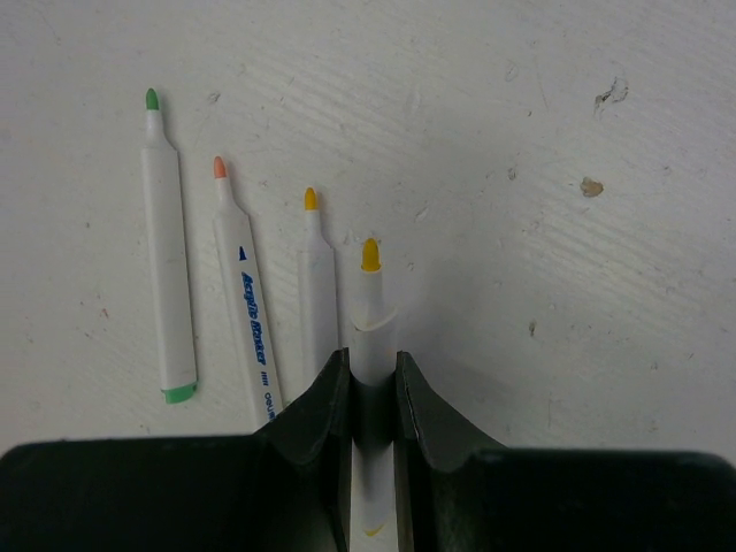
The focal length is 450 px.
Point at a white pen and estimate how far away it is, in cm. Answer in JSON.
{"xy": [236, 252], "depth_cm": 15.4}
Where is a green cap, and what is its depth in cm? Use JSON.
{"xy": [175, 396], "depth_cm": 16.6}
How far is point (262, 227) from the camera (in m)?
0.157
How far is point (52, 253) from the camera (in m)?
0.177
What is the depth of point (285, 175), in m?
0.154
